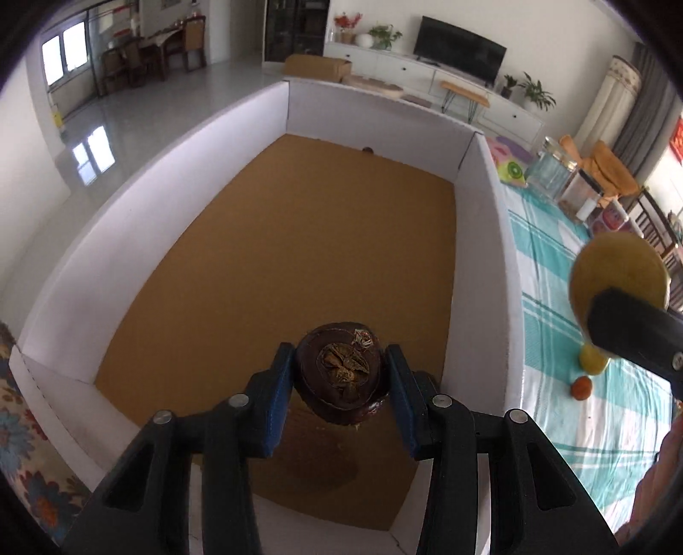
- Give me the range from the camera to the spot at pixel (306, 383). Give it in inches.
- About 3.9 in.
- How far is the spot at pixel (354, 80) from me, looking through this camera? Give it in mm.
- About 1978 mm.
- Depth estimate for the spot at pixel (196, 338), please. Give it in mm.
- About 190 mm.
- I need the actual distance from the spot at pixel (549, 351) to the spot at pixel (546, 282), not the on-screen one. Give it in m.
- About 0.109 m.
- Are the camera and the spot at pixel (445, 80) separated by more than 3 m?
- No.
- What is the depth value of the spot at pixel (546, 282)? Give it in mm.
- About 288 mm.
